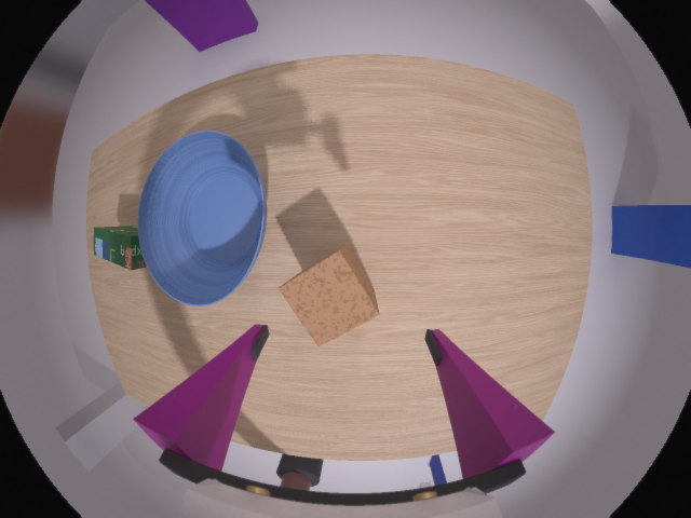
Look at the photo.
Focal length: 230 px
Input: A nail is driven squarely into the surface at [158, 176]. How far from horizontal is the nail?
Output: 18 degrees
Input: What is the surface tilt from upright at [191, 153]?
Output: 25 degrees
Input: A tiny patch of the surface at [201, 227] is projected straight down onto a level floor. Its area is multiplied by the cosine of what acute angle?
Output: 0 degrees
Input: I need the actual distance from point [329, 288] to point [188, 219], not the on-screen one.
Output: 0.233 meters
